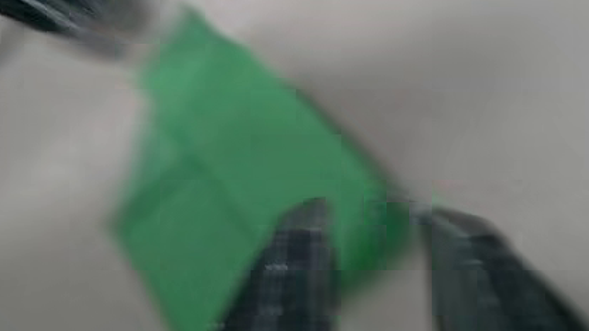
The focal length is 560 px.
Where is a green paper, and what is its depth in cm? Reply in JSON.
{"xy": [235, 149], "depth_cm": 17.5}
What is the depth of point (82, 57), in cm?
22.5
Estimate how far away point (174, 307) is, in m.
0.157
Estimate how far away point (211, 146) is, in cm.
18.0
